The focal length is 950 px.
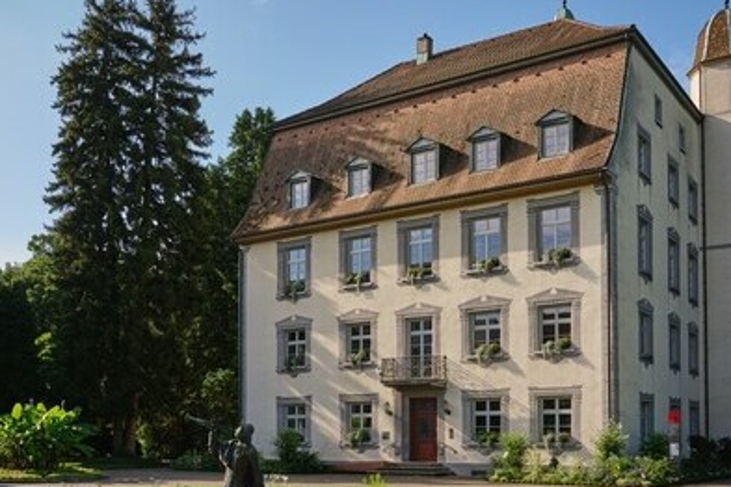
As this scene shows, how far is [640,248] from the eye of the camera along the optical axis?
30.5 meters

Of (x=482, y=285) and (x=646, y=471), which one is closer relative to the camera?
(x=646, y=471)

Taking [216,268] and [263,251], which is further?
[216,268]

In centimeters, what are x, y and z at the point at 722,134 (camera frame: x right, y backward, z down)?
(1393, -3679, -425)

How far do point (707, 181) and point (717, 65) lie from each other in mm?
4564

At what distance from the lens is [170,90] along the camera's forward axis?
44258 mm

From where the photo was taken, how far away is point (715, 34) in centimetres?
3778

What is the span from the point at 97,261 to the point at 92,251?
0.45 meters

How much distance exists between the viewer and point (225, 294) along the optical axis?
46.5 metres

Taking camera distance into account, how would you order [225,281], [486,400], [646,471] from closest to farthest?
[646,471], [486,400], [225,281]

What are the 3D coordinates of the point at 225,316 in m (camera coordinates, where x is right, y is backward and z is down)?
(-6.76, -46.20, 3.57)

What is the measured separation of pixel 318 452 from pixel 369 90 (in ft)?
47.4

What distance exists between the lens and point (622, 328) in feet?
93.0

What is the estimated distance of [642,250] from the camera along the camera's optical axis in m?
30.6

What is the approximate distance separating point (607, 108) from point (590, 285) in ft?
18.2

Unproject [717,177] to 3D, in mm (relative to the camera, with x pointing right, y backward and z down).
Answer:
(13680, -36619, -2574)

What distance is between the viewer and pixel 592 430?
27765mm

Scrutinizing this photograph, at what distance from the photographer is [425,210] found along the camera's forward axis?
32357mm

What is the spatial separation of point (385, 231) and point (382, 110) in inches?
204

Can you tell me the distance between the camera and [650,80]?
32.1m

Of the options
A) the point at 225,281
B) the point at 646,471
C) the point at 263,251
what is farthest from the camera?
the point at 225,281

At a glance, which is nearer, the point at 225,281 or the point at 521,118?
the point at 521,118

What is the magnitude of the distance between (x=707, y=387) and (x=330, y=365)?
14250 millimetres
